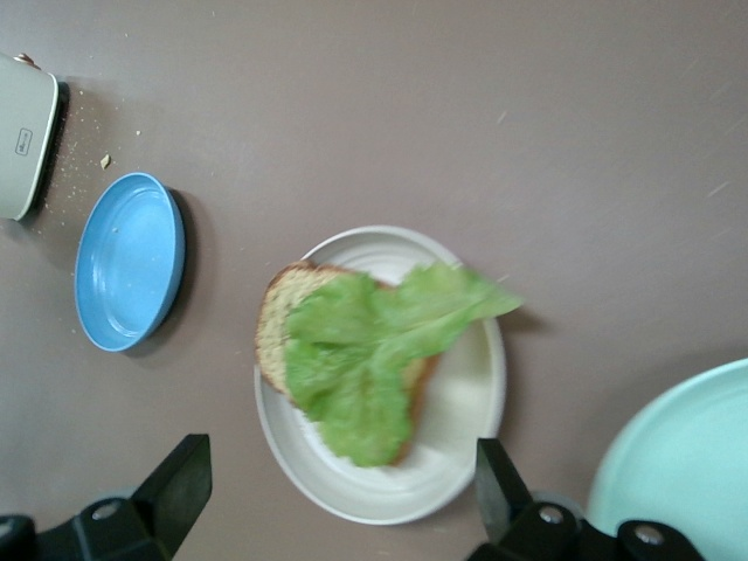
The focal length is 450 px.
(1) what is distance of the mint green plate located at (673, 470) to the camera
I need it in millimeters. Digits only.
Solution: 217
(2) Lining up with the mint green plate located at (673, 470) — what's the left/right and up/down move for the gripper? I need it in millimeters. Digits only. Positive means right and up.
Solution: (+155, -37)
